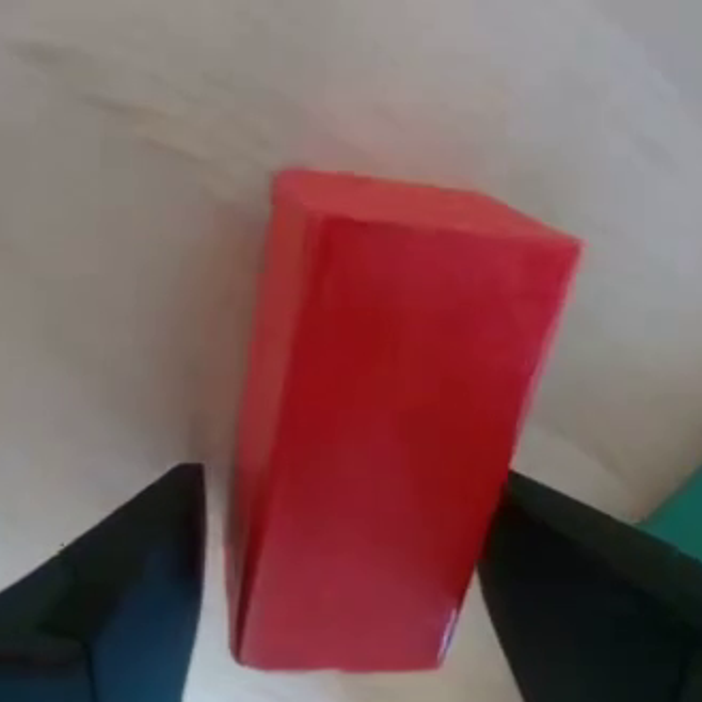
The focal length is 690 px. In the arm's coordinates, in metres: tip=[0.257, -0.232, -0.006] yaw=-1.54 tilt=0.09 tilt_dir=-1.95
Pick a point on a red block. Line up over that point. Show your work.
Red block: at (387, 406)
Where the gripper would land: (332, 496)
Error right in the image ~ 0.001 m
Error up in the image ~ 0.026 m
Image right, in the arm's axes = (cos(yaw), sin(yaw)) = (cos(-1.54), sin(-1.54)) = (0.031, -1.000)
Image up, in the arm's axes = (-sin(yaw), cos(yaw)) = (1.000, 0.031)
Move = error right * image right + error up * image up = 0.001 * (0.031, -1.000) + 0.026 * (1.000, 0.031) = (0.026, 0.000) m
Goal = tip + move = (0.257, -0.232) + (0.026, 0.000) = (0.283, -0.232) m
Distance to move = sqrt(0.026**2 + 0.000**2) = 0.026 m
Lined up already (within 0.02 m)? 0.026 >= 0.02, so no
